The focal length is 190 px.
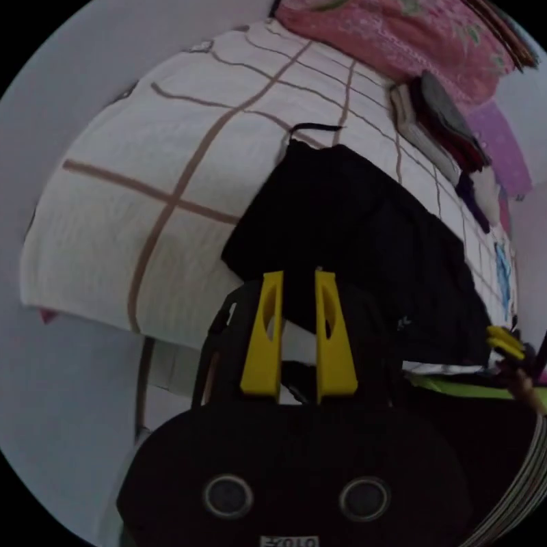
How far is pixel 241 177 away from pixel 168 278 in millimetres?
170

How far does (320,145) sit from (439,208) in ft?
1.361

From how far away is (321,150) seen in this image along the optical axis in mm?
287

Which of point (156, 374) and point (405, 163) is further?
point (156, 374)

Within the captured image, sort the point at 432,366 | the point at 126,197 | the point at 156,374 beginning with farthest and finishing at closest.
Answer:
the point at 156,374, the point at 432,366, the point at 126,197

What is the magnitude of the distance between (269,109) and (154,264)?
0.343 meters

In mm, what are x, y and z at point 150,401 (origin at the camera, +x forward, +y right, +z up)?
(787, -688, -687)

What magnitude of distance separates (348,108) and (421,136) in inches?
10.39

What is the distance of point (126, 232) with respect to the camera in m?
0.205

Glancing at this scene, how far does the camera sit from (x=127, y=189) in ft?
0.653

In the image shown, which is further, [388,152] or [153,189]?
[388,152]

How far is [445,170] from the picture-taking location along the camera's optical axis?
44.1 cm

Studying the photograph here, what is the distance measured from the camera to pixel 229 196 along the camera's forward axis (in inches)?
9.96

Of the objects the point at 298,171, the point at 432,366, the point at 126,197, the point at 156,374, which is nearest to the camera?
the point at 126,197

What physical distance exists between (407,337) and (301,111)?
1.637ft

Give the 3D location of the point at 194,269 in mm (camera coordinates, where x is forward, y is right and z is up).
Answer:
(233, -100, 6)

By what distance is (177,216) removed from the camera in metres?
0.231

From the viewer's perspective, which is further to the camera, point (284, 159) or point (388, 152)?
point (388, 152)

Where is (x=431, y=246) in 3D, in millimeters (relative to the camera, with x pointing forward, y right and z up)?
(329, 347, 62)

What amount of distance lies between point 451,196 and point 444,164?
0.118 meters

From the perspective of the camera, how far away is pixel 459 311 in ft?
1.154

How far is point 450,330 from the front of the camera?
13.22 inches

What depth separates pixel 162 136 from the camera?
0.207 m
